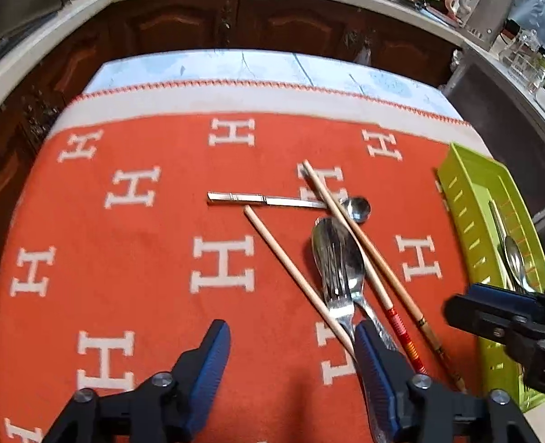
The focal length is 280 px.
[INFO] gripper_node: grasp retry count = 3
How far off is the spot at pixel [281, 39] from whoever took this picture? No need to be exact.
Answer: 69 cm from the camera.
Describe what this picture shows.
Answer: Spoons, a fork and some chopsticks lie on an orange-red cloth with white patterns, beside a green basket, with black and blue gripper fingers in view at the bottom and right.
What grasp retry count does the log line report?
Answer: The log line reports a grasp retry count of 3.
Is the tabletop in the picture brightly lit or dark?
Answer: Brightly lit
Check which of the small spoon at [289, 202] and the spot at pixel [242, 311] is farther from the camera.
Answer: The small spoon at [289, 202] sits farther back.
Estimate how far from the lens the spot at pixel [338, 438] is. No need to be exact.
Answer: 14 cm, roughly.
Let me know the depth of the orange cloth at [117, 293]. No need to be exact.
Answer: The orange cloth at [117, 293] sits about 18 cm away.
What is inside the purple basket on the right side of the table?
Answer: The basket on the right is green, not purple, and it has a metal utensil in it.
